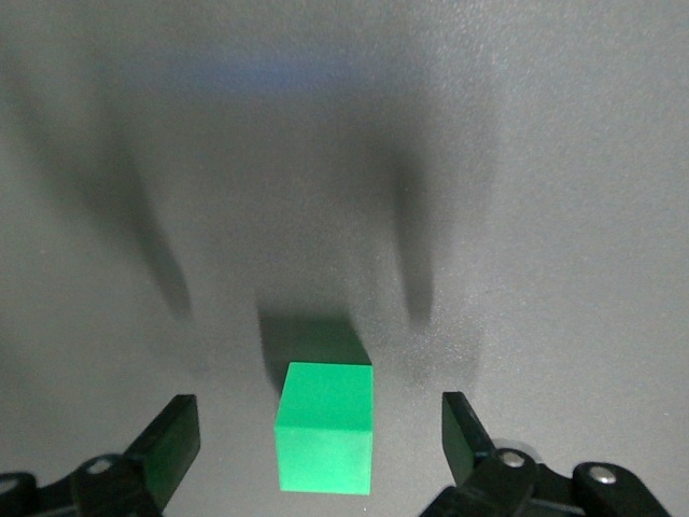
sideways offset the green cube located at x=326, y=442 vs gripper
Right by 0.3 cm.
